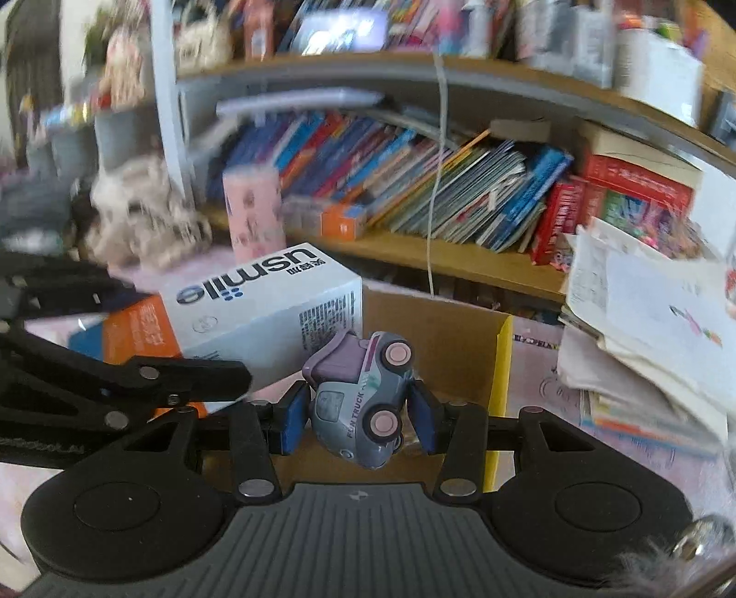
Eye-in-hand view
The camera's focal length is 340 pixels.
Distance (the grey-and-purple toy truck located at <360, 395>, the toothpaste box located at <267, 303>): 6.0 centimeters
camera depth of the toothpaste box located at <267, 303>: 15.1 centimeters
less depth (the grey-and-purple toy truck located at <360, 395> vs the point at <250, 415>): the point at <250, 415>
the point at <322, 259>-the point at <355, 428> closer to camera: the point at <355, 428>
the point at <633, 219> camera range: 37.4 centimeters
